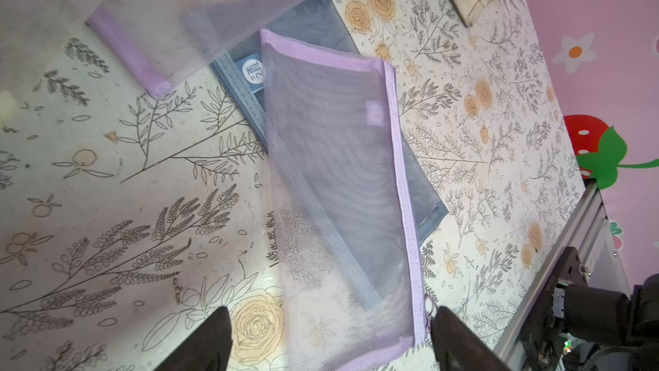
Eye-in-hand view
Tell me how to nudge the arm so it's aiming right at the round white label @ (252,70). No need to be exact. Left 57 millimeters, up 72 millimeters
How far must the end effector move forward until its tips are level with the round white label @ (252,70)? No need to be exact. 120 millimeters
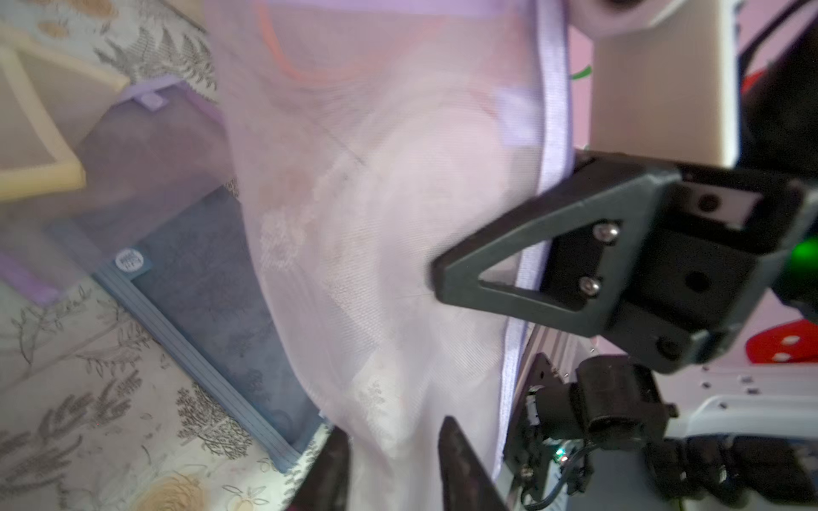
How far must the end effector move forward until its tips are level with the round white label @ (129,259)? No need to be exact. 126 millimeters
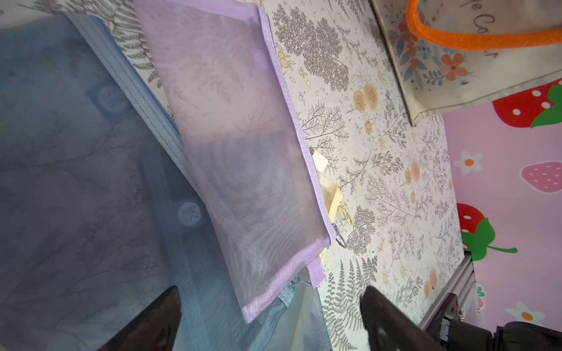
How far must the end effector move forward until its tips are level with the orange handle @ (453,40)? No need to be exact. 229 millimeters
